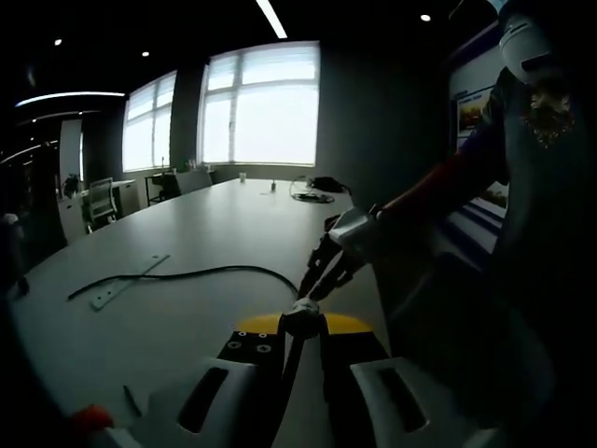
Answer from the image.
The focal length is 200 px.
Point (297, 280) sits 0.443m from the camera.
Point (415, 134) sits 1.847m from the camera.
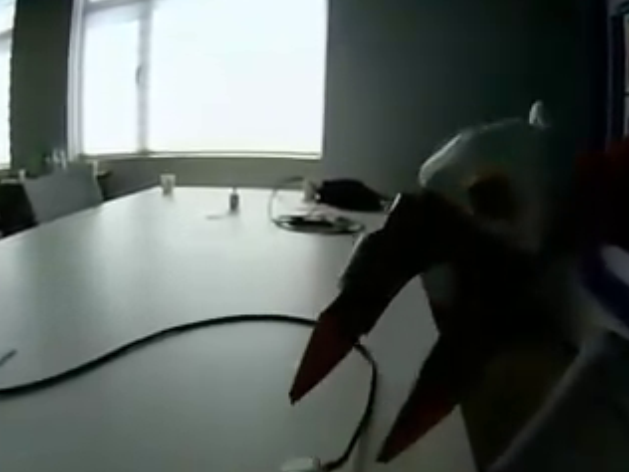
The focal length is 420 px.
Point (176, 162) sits 2.553m from the camera.
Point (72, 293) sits 0.674m from the camera.
